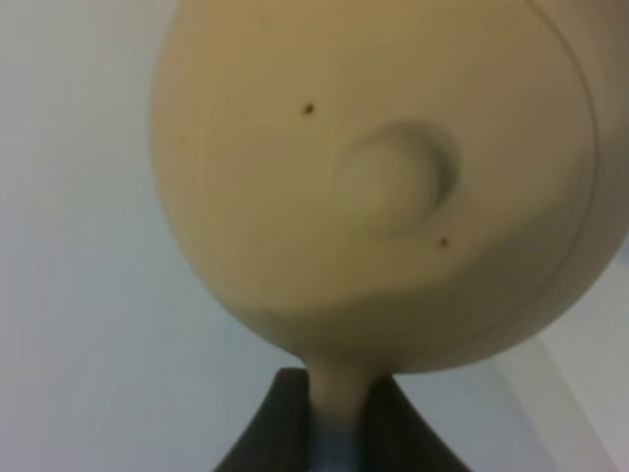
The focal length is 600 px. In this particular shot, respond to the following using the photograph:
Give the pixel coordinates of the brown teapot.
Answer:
(295,198)

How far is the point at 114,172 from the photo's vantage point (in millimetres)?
228

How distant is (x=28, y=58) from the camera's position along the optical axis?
210 mm

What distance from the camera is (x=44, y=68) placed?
0.695 feet

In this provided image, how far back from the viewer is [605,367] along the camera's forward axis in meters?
0.26

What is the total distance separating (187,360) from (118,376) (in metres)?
0.03

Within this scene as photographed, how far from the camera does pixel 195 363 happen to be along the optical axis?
259 millimetres

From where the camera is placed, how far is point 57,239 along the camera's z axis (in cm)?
23.2

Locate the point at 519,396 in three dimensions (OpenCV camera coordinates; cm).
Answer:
(9.4, 7.5, 27.6)

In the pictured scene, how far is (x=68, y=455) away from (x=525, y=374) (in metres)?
0.21

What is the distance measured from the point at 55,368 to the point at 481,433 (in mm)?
194

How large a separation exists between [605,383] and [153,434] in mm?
198

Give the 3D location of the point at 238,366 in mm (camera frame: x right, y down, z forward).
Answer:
(-33, 59, 263)

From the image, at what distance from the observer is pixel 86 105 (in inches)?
8.60

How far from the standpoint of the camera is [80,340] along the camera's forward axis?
0.811ft
